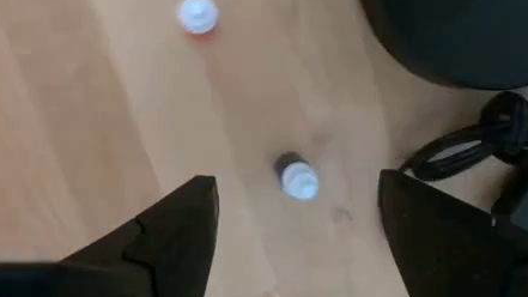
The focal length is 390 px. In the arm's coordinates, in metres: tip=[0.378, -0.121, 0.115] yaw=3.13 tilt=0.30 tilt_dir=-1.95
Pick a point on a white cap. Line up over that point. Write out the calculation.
White cap: at (296, 179)
Where the gripper would land: (259, 134)
Gap right in the image: about 0.015 m
Gap up in the image: about -0.018 m
Image right, in the arm's axes = (cos(yaw), sin(yaw)) = (cos(3.13), sin(3.13)) = (-1.000, 0.012)
Image up, in the arm's axes = (-sin(yaw), cos(yaw)) = (-0.012, -1.000)
Move = gap right * image right + gap up * image up = 0.015 * (-1.000, 0.012) + (-0.018) * (-0.012, -1.000) = (-0.015, 0.018) m
Target = tip + move = (0.378, -0.121) + (-0.015, 0.018) = (0.363, -0.103) m
Distance to move = sqrt((-0.015)^2 + 0.018^2) = 0.023 m
Lined up before moving (within 0.02 m)? 0.023 >= 0.02, so no
